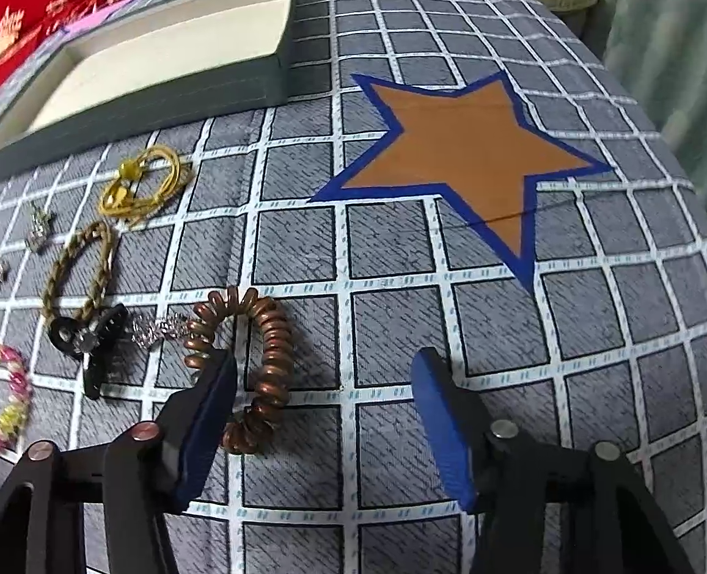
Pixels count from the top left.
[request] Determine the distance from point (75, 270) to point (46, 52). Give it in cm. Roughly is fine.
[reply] Roughly 55 cm.
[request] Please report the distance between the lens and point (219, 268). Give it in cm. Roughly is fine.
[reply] Roughly 15 cm.
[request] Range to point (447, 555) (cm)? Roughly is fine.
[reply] Approximately 10 cm.
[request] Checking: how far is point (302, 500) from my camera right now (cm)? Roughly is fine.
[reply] Depth: 11 cm.
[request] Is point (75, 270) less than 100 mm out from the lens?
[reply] No
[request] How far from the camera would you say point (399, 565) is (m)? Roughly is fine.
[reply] That's 0.10 m.
